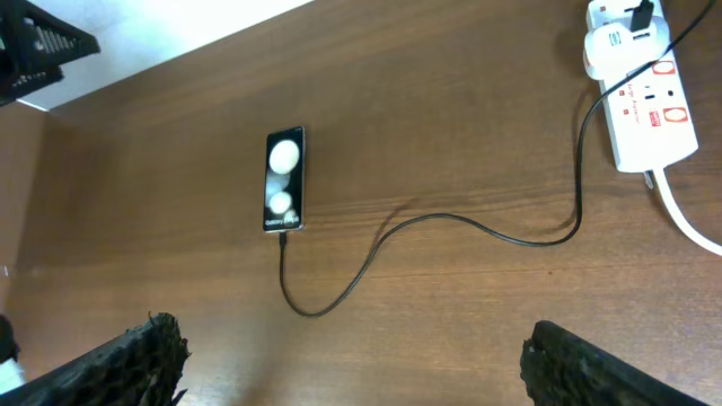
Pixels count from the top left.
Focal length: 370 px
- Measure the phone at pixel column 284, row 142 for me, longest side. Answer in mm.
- 168mm
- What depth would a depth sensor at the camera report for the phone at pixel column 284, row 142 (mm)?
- 588mm
